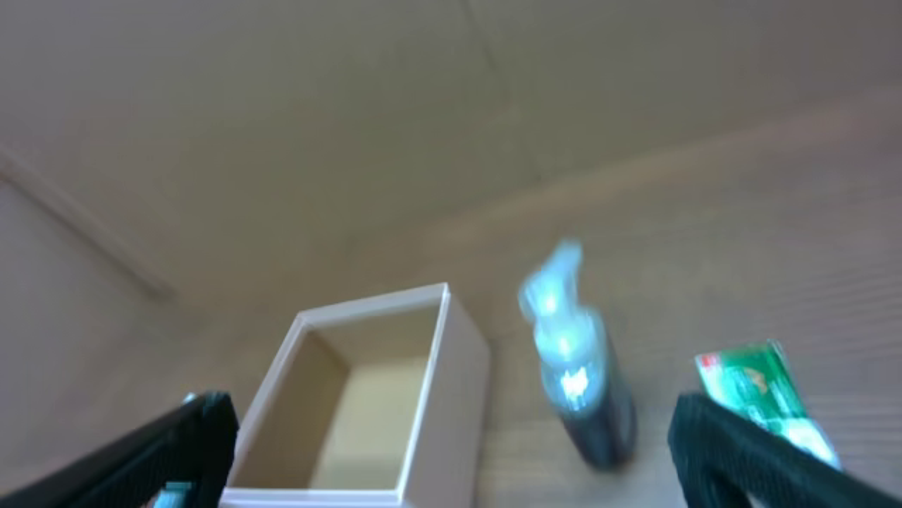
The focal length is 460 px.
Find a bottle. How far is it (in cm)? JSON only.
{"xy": [587, 390], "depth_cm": 28.4}
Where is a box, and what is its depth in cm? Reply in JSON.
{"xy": [361, 425], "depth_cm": 47.9}
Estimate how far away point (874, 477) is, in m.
0.271
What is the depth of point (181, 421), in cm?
7.8
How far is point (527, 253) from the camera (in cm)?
56.4
